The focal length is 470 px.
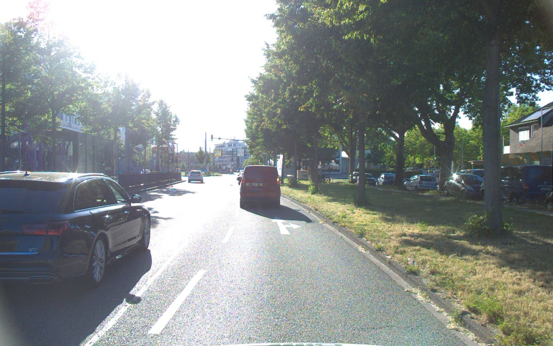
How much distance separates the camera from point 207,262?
828cm

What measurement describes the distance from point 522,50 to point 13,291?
523 inches

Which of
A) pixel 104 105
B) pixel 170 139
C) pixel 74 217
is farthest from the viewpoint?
pixel 170 139

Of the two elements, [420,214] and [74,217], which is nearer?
[74,217]

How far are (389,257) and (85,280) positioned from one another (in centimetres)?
522

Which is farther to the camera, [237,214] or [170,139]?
[170,139]

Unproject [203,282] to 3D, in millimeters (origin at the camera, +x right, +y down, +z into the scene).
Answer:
(-1156, 1583, 6900)

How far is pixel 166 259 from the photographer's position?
8481 mm

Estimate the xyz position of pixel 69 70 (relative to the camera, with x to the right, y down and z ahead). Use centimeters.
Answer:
(-822, -370, 1807)

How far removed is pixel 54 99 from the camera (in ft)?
60.2

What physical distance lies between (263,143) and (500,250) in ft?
135

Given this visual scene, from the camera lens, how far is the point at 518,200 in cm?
2125

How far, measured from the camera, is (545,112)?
4809 centimetres

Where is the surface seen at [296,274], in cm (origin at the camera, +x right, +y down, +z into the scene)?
(24, 158, 738)

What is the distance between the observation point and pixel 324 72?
58.2ft

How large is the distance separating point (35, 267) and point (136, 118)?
80.1 feet

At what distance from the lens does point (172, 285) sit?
21.5ft

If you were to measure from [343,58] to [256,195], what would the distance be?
7643 millimetres

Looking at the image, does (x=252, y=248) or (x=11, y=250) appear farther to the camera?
(x=252, y=248)

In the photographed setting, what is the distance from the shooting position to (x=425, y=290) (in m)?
6.24

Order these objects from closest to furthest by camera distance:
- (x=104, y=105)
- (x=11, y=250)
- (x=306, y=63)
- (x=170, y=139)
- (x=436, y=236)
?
(x=11, y=250), (x=436, y=236), (x=306, y=63), (x=104, y=105), (x=170, y=139)

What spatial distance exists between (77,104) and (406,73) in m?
13.1

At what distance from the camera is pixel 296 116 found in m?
27.0
